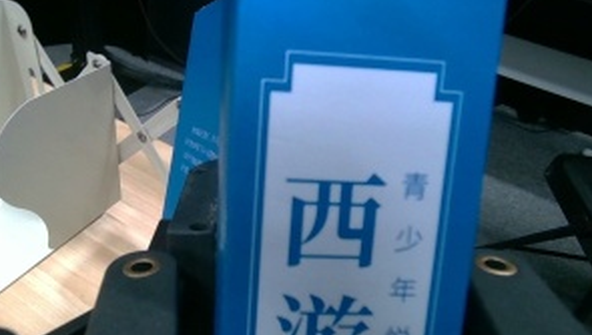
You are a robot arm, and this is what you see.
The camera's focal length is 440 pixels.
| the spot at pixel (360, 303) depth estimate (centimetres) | 6.4 |
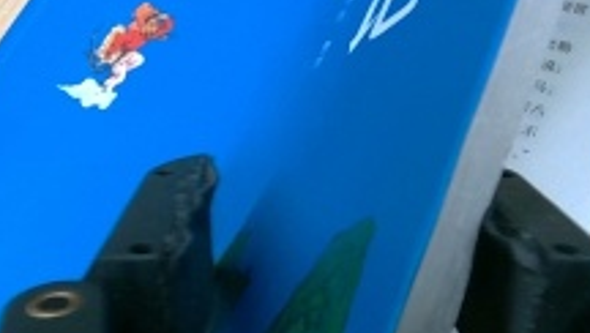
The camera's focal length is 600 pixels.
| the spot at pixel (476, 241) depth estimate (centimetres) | 8.3 |
